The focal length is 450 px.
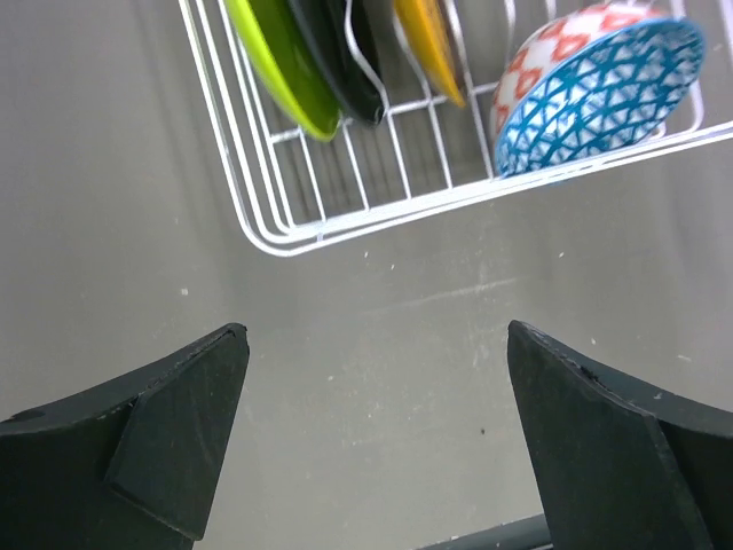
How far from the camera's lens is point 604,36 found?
0.208 m

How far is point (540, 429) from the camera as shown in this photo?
0.118 metres

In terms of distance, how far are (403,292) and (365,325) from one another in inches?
1.44

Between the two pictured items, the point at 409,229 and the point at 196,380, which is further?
the point at 409,229

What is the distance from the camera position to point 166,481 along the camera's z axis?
0.095m

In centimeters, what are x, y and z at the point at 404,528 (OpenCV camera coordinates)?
(2.4, 19.0, 33.4)

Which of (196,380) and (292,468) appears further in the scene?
(292,468)

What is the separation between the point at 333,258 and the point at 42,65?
0.234 m

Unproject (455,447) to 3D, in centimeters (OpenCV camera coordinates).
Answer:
(6.2, 12.9, 33.6)

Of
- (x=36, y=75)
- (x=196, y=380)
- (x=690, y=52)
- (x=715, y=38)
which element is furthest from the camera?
(x=715, y=38)

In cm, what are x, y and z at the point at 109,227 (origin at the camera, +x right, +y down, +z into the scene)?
(-18.1, -3.3, 30.6)

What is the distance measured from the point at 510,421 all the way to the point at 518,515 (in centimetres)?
7.5

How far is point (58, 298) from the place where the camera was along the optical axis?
0.304m

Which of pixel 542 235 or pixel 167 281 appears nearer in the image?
pixel 167 281

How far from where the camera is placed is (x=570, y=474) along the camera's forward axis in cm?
9.9

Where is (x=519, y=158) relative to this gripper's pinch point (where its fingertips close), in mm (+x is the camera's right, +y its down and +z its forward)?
(82, -85, 102)

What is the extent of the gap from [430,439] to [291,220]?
0.191m

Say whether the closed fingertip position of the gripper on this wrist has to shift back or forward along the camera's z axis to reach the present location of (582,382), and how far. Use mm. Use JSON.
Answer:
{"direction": "back", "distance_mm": 56}

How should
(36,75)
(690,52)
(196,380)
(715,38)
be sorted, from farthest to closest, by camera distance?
(715,38), (36,75), (690,52), (196,380)

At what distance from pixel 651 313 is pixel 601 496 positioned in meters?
0.315

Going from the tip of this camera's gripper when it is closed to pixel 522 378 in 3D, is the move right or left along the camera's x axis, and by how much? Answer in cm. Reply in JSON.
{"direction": "right", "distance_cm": 4.4}

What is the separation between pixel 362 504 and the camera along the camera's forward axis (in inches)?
13.02

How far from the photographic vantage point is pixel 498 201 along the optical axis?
0.332 metres

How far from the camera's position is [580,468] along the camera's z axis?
9.4 centimetres

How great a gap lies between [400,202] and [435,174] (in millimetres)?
33

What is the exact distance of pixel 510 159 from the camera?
256 millimetres

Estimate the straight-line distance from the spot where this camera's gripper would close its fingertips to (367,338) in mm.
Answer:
179
